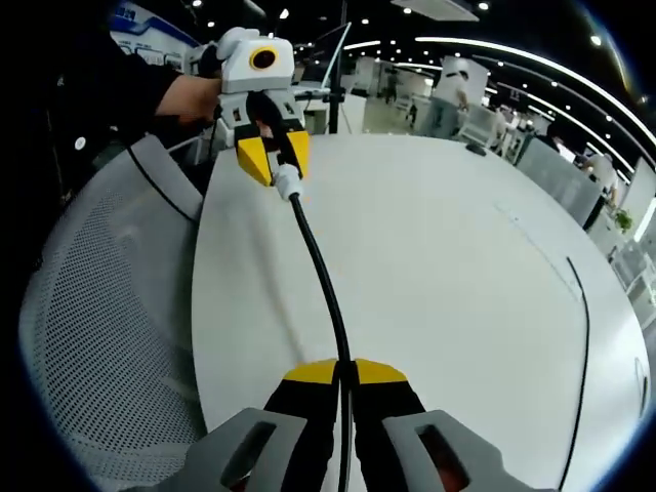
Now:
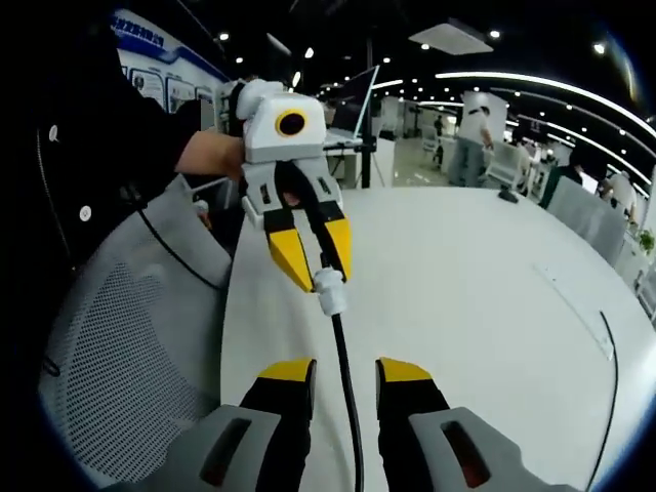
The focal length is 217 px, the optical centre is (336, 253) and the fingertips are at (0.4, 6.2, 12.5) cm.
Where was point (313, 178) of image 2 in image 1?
[280, 104]
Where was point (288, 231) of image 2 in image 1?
[254, 138]
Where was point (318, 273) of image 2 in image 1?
[277, 165]
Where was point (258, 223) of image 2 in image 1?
[229, 137]
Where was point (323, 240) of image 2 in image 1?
[284, 146]
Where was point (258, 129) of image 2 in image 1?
[235, 65]
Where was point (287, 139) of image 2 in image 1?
[259, 72]
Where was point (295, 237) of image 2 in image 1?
[260, 143]
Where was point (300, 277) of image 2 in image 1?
[261, 171]
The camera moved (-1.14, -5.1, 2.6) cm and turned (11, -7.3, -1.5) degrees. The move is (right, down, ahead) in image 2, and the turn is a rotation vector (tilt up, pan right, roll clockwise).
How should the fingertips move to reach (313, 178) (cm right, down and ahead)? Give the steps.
In image 1: (280, 104)
Lens distortion: too large to triangulate
Depth by eye ≈ 19.2 cm
Right of the camera ≈ -2.1 cm
Down from the camera ≈ -6.9 cm
Offset = (right, down, depth) - fingertips = (-2.1, -6.9, 19.2) - (0.4, 6.2, 12.5) = (-2.5, -13.1, 6.7) cm
Is that point where the fingertips would close? no
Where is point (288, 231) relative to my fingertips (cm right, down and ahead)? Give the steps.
In image 1: (254, 138)
Lens distortion: too large to triangulate
Depth by eye ≈ 15.8 cm
Right of the camera = (x - centre x) · depth / focal length = (288 - 336) · 15.8 / 217 = -3.5 cm
Down from the camera = (y - centre y) · depth / focal length = (231 - 253) · 15.8 / 217 = -1.6 cm
Offset = (right, down, depth) - fingertips = (-3.5, -1.6, 15.8) - (0.4, 6.2, 12.5) = (-3.9, -7.8, 3.3) cm
Is that point where the fingertips would close? no
